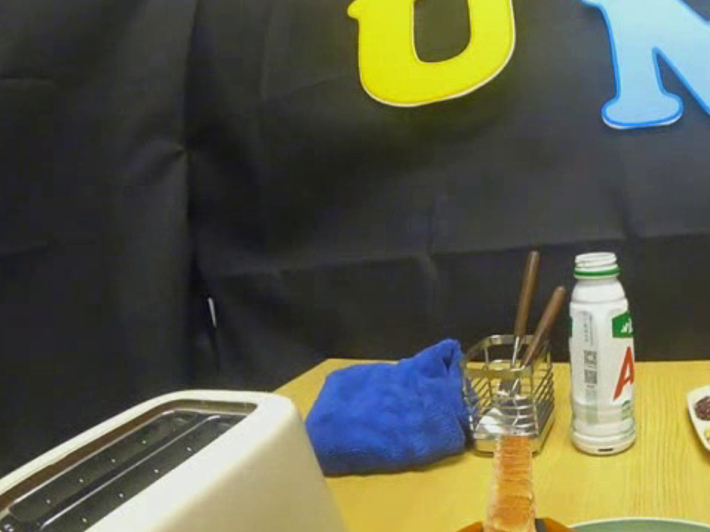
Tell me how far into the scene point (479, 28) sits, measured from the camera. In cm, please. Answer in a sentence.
Measured from the camera, point (479, 28) is 65.8 cm away.

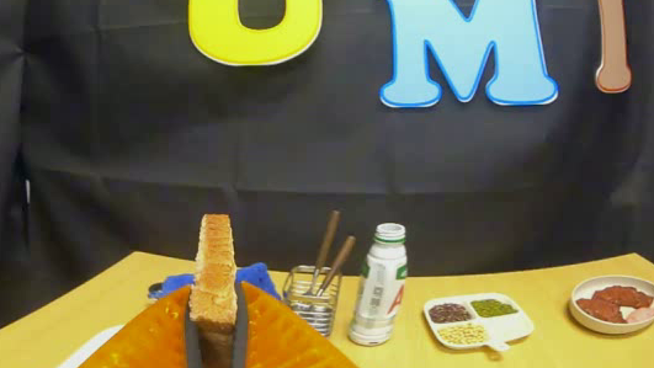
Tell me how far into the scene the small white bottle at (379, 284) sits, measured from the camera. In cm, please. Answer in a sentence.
Measured from the camera, the small white bottle at (379, 284) is 49.4 cm away.

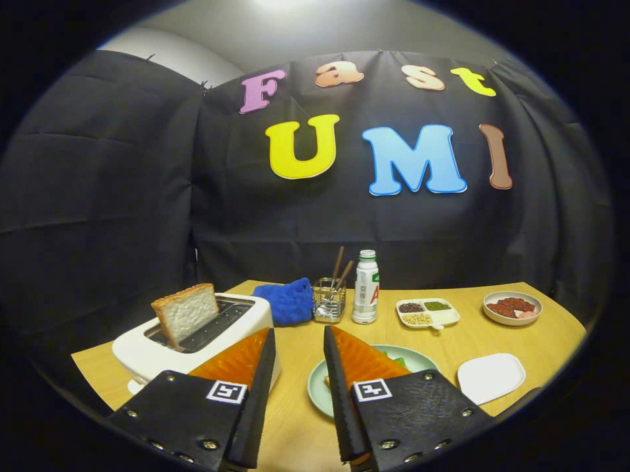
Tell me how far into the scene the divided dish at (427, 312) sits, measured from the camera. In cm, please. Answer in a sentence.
Measured from the camera, the divided dish at (427, 312) is 46.6 cm away.

